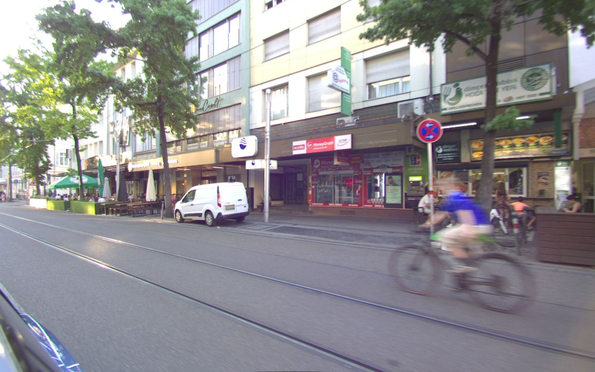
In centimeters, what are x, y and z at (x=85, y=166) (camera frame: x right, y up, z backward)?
(-2140, 185, -3200)

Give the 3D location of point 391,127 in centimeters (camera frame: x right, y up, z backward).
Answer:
(352, 201, -1106)

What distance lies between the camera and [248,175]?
19.5 m

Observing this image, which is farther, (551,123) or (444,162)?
(444,162)

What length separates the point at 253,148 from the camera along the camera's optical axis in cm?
1551

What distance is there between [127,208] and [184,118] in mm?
7928

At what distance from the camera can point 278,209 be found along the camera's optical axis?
18.1 m

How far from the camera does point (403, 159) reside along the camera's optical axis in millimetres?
13316

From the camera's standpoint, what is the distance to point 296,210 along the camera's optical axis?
17224mm

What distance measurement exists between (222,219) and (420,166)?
8490 millimetres

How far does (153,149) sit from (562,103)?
2732cm

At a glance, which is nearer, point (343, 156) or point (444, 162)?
point (444, 162)

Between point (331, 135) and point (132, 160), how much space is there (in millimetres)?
19463

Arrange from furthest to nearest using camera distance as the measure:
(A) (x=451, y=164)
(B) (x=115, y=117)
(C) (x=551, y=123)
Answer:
(B) (x=115, y=117)
(A) (x=451, y=164)
(C) (x=551, y=123)

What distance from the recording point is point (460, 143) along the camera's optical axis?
11401 millimetres

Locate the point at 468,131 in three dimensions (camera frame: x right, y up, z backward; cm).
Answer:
(646, 191, -1141)

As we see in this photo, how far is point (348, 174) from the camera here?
15.0 metres

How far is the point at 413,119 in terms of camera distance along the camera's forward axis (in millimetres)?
10398

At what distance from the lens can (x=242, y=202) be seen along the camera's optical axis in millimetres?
13662

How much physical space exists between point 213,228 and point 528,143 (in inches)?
465

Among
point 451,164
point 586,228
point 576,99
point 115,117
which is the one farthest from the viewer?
point 115,117

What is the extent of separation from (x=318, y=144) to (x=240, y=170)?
28.1 ft

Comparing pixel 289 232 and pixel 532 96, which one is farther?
pixel 289 232
